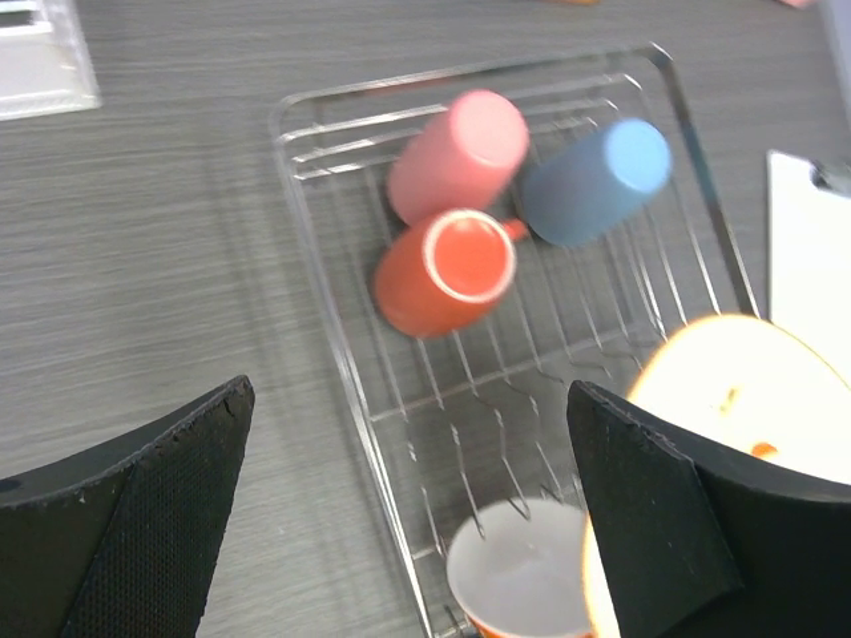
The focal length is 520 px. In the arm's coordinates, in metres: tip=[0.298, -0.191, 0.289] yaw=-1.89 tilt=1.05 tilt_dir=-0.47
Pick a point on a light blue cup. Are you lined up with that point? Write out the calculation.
Light blue cup: at (587, 189)
Spot straight below the gripper: (328, 394)
Error right in the picture: about 0.164 m
Error up in the picture: about 0.143 m
Picture right, in the arm's axes = (cos(yaw), sin(yaw)) = (cos(-1.89), sin(-1.89)) = (-0.314, -0.949)
Picture up, in the arm's axes = (-sin(yaw), cos(yaw)) = (0.949, -0.314)
Move = error right * picture right + error up * picture up = 0.164 * (-0.314, -0.949) + 0.143 * (0.949, -0.314) = (0.084, -0.201) m
Goal = tip + move = (0.298, -0.191) + (0.084, -0.201) = (0.382, -0.392) m
Length of the move = sqrt(0.084^2 + (-0.201)^2) = 0.218 m
Lined up (within 0.02 m)? 0.218 >= 0.02, so no
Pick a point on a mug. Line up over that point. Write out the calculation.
Mug: at (447, 271)
Spot straight below the gripper: (328, 394)
Error right in the picture: about 0.055 m
Error up in the picture: about 0.071 m
Picture right, in the arm's axes = (cos(yaw), sin(yaw)) = (cos(-1.89), sin(-1.89)) = (-0.314, -0.949)
Picture up, in the arm's axes = (-sin(yaw), cos(yaw)) = (0.949, -0.314)
Move = error right * picture right + error up * picture up = 0.055 * (-0.314, -0.949) + 0.071 * (0.949, -0.314) = (0.050, -0.074) m
Goal = tip + move = (0.298, -0.191) + (0.050, -0.074) = (0.348, -0.265) m
Length of the move = sqrt(0.050^2 + (-0.074)^2) = 0.089 m
Lined up to begin with (within 0.02 m)? 0.089 >= 0.02, so no
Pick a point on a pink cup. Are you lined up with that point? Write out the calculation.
Pink cup: at (468, 152)
Spot straight below the gripper: (328, 394)
Error right in the picture: about 0.068 m
Error up in the picture: about 0.146 m
Picture right, in the arm's axes = (cos(yaw), sin(yaw)) = (cos(-1.89), sin(-1.89)) = (-0.314, -0.949)
Picture up, in the arm's axes = (-sin(yaw), cos(yaw)) = (0.949, -0.314)
Move = error right * picture right + error up * picture up = 0.068 * (-0.314, -0.949) + 0.146 * (0.949, -0.314) = (0.117, -0.110) m
Goal = tip + move = (0.298, -0.191) + (0.117, -0.110) = (0.415, -0.301) m
Length of the move = sqrt(0.117^2 + (-0.110)^2) = 0.161 m
Lined up (within 0.02 m)? 0.161 >= 0.02, so no
